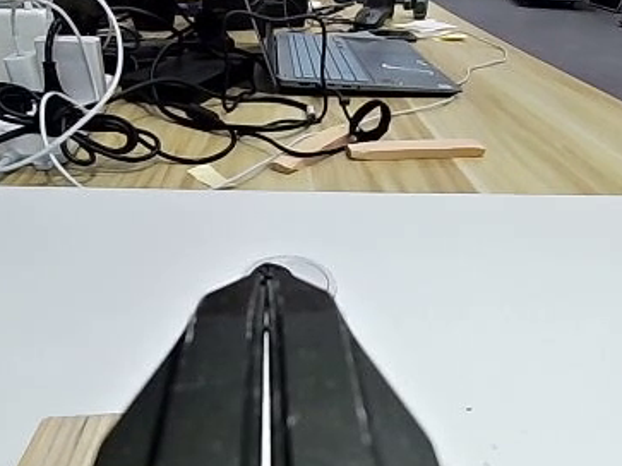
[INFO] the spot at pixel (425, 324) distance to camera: 28.7 centimetres
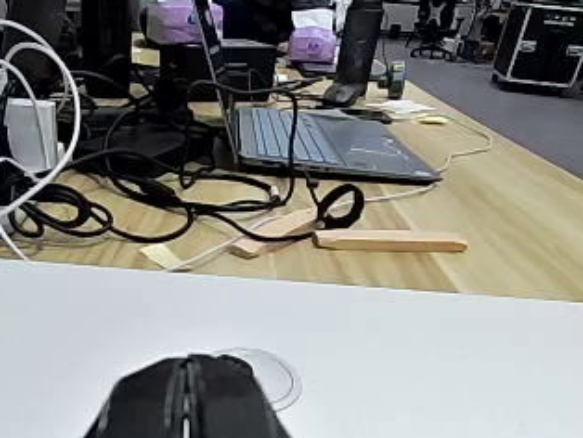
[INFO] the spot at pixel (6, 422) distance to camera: 23.5 centimetres
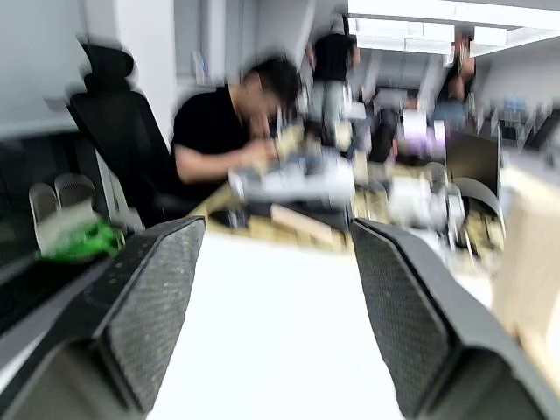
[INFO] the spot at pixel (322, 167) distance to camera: 58.6 centimetres
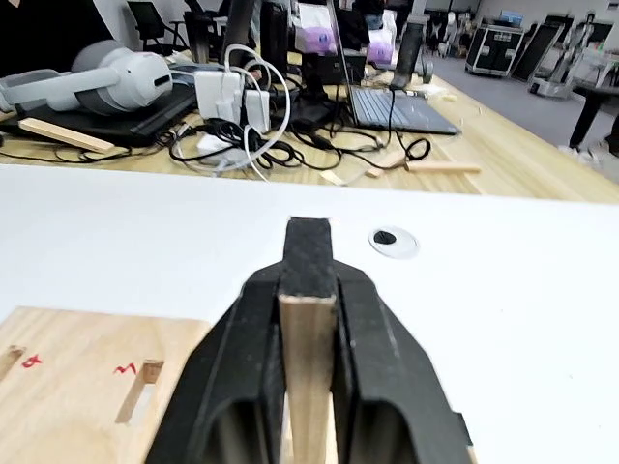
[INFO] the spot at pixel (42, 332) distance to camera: 19.2 centimetres
